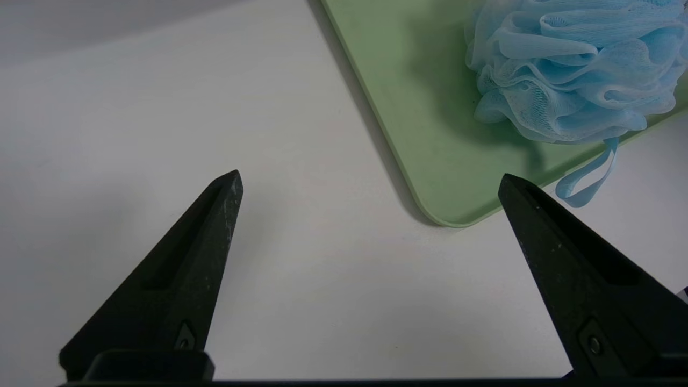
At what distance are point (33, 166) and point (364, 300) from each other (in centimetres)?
22.8

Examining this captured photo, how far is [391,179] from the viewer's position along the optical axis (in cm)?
26.2

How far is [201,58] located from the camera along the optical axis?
0.245m

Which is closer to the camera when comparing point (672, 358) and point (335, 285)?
point (672, 358)

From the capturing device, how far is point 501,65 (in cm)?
23.4

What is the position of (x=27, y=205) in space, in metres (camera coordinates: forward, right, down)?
(0.209, -0.192, 0.006)

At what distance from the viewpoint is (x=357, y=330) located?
0.239 meters

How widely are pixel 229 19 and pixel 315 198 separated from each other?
5.78 inches

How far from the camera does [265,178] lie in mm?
242

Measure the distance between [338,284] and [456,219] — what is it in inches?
4.04

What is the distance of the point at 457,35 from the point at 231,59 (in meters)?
0.187

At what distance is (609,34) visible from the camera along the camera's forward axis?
192mm

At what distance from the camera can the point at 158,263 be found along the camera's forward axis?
7.8 centimetres

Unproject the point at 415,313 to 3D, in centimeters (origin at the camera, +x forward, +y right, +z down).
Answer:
(25.0, 5.2, 8.5)

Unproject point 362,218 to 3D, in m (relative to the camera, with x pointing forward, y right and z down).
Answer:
(0.252, 0.013, 0.016)

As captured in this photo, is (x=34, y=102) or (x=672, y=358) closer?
(x=672, y=358)

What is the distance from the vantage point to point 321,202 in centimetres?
24.8

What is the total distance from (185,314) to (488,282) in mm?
243

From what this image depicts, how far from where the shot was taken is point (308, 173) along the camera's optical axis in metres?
0.249

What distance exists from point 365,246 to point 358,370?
0.083 meters

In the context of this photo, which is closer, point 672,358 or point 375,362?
point 672,358
